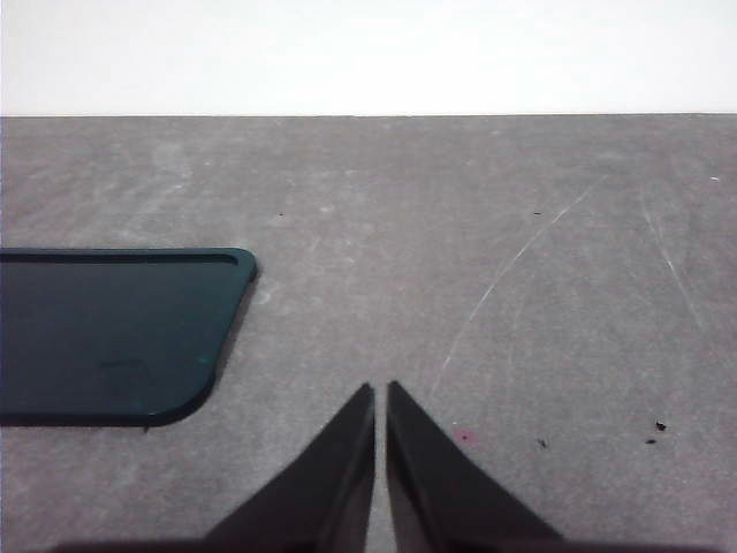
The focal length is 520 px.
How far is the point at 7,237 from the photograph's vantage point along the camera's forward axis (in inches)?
16.58

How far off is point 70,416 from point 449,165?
41.0cm

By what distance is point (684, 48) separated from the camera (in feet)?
2.089

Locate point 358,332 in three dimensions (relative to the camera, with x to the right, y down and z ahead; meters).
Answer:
(-0.012, 0.036, 0.321)

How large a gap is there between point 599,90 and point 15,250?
2.154 feet

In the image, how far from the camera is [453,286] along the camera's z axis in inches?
14.22

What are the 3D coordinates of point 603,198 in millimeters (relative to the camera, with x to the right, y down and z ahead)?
(206, -70, 476)

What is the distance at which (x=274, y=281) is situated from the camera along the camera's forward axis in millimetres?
367

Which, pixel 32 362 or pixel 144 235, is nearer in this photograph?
pixel 32 362

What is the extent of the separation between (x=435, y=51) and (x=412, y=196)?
0.260 meters

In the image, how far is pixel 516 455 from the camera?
0.800ft

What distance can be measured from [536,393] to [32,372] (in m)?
0.276

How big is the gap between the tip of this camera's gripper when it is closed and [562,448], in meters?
0.161

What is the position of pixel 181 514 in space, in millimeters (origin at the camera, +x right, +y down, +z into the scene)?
(-83, 102, 221)

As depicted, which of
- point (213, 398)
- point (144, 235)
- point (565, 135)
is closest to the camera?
point (213, 398)

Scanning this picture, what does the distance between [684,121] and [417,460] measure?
726 millimetres

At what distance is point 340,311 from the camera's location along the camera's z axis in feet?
1.108

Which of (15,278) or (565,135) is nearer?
(15,278)

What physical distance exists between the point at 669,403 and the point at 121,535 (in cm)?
26.6

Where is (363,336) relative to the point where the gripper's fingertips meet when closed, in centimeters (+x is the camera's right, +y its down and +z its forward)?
(-1.0, 0.8, 19.3)

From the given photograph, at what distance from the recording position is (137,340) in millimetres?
311

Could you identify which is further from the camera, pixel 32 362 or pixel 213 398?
pixel 32 362

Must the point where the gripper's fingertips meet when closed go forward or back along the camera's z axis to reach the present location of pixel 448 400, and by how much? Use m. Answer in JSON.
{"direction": "forward", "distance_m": 0.150}

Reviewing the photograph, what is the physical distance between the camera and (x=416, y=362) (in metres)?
0.297

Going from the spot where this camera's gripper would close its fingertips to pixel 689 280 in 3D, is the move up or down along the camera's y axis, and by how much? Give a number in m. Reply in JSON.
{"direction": "up", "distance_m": 0.026}

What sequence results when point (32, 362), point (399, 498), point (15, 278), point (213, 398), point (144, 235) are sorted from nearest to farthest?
point (399, 498) → point (213, 398) → point (32, 362) → point (15, 278) → point (144, 235)

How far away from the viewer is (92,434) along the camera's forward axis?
25.7 cm
